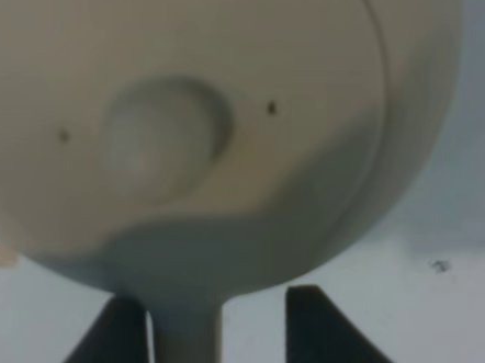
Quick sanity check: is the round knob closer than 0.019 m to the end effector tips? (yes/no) no
